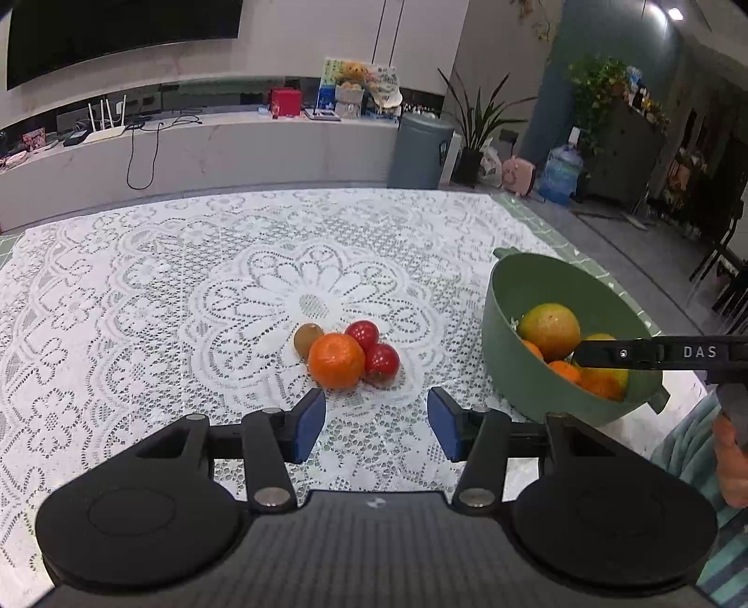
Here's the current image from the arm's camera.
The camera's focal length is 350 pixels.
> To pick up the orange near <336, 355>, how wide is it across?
Approximately 0.043 m.
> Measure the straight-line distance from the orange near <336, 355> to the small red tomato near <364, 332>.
Approximately 0.044 m.
